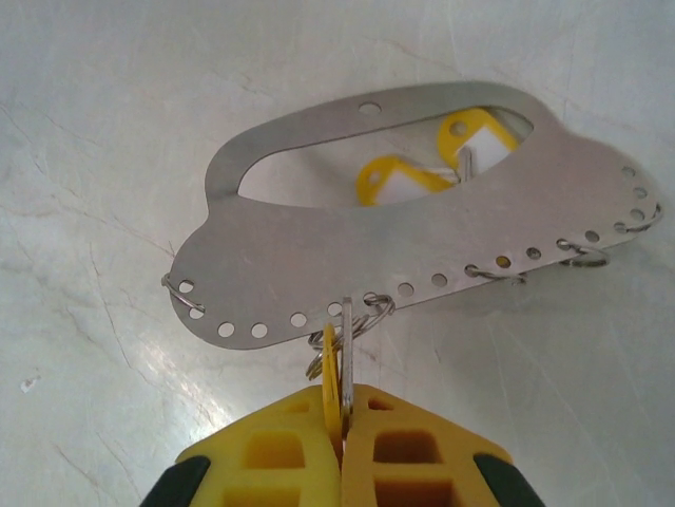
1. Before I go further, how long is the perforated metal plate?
~154 mm
